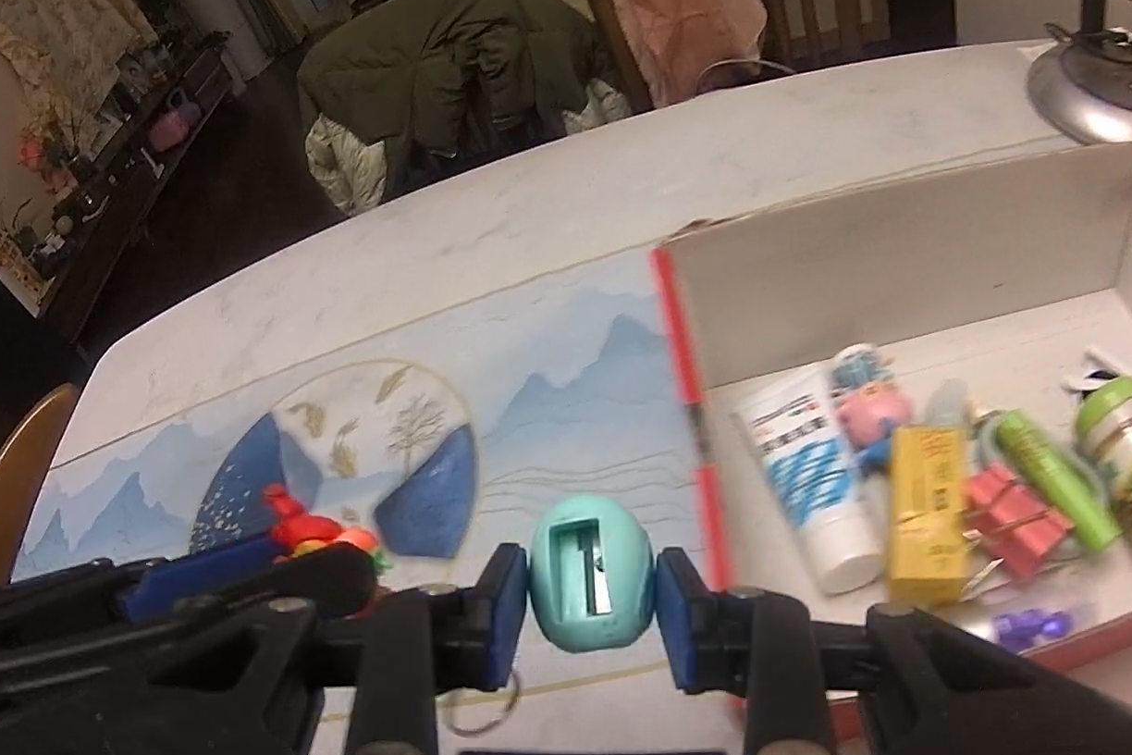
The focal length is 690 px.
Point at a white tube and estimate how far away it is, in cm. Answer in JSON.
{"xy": [813, 483], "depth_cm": 30.8}
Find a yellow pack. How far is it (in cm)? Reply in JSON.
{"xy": [928, 511], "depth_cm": 25.8}
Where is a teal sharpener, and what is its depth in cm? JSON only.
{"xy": [593, 575], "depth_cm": 14.2}
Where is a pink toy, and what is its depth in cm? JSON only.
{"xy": [873, 414], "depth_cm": 31.5}
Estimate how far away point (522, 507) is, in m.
0.387
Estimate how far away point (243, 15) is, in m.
3.709
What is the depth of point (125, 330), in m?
2.337
